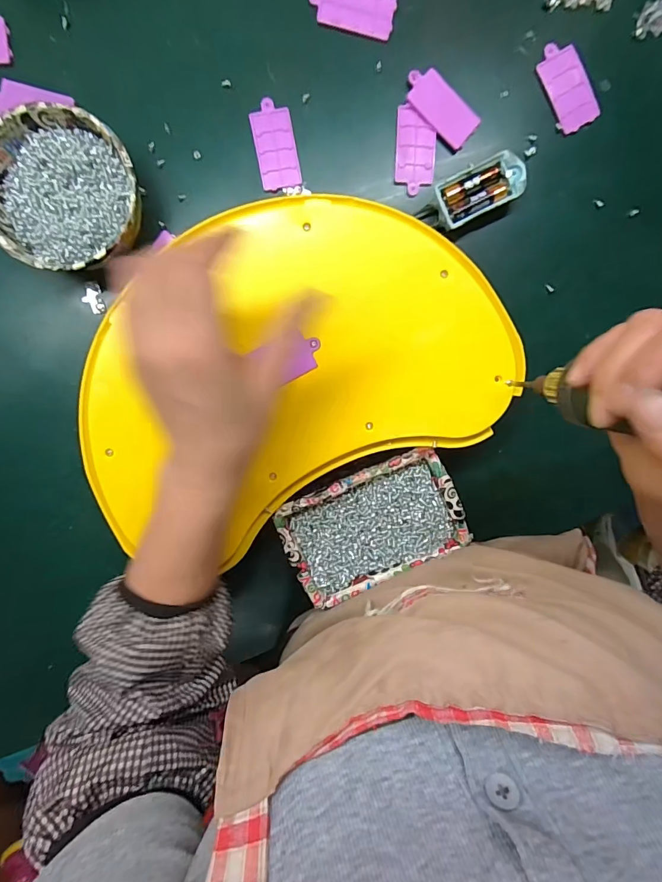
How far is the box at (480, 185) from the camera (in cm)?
34.4
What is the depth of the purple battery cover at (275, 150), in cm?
33.9
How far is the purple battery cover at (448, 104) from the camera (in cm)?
33.8
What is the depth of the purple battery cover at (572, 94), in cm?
34.1
